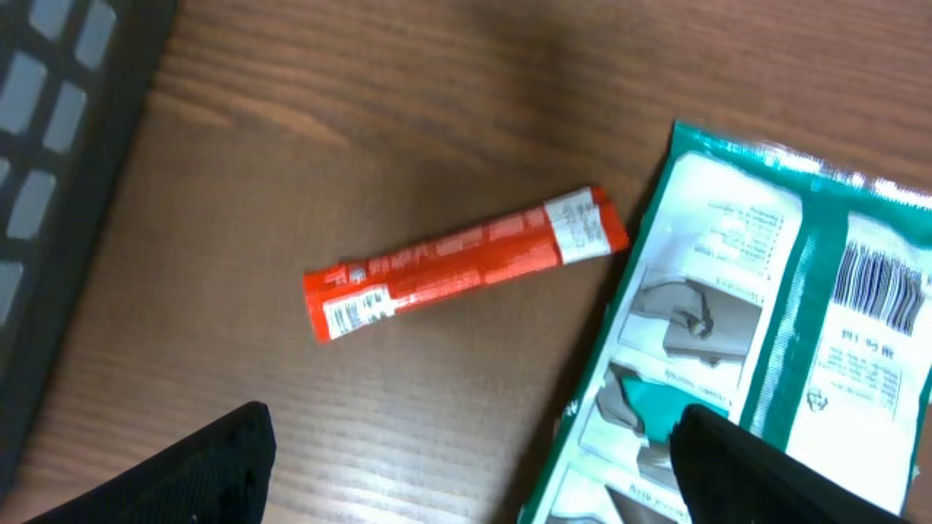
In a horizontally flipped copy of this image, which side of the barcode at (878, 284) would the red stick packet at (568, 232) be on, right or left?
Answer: right
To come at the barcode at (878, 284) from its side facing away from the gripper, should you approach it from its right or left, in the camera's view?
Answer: right
